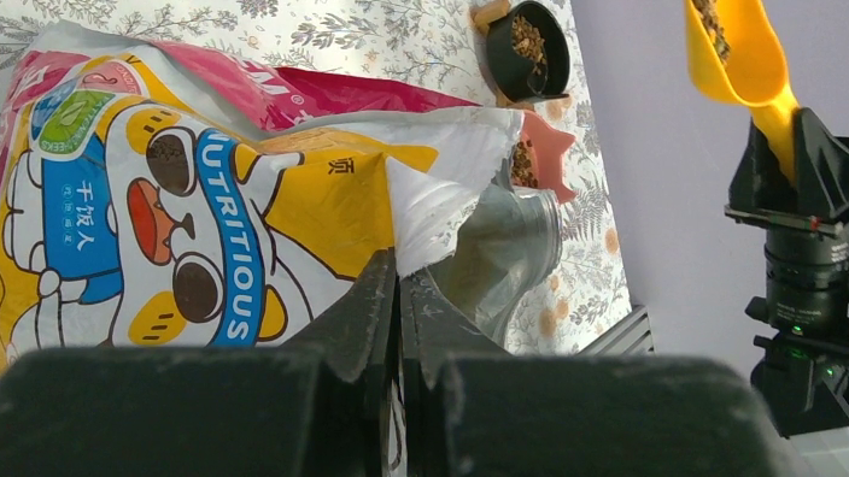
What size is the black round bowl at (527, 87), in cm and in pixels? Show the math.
True size ≈ 12.5 cm
Edges: (522, 2), (532, 101)
Size in pixels = √((532 - 522)² + (101 - 2)²) = 100 px
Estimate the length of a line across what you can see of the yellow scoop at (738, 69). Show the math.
True size ≈ 6.3 cm
Edges: (697, 87), (782, 51)
Size in pixels = √((782 - 697)² + (87 - 51)²) = 92 px
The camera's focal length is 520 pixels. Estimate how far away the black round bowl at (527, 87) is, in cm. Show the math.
Depth = focal length · true size / size in pixels = 520 · 12.5 / 100 = 65.0 cm
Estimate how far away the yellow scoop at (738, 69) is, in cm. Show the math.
Depth = focal length · true size / size in pixels = 520 · 6.3 / 92 = 35.6 cm
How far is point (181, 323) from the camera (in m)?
0.174
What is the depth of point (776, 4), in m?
0.663
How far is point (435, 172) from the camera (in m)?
0.164
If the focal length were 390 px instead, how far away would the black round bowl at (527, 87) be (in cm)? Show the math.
Depth = focal length · true size / size in pixels = 390 · 12.5 / 100 = 48.8 cm
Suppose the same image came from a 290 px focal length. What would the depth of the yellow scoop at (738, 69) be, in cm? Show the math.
Depth = focal length · true size / size in pixels = 290 · 6.3 / 92 = 19.9 cm
